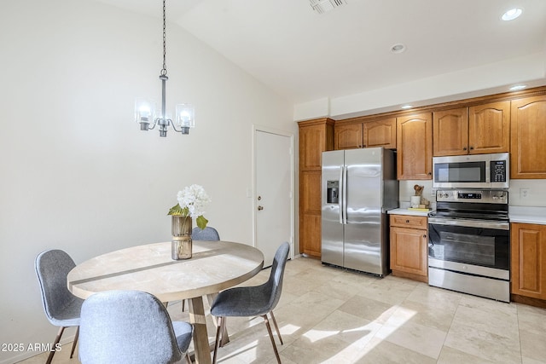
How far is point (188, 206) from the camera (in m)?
1.849
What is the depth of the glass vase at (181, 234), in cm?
184.4
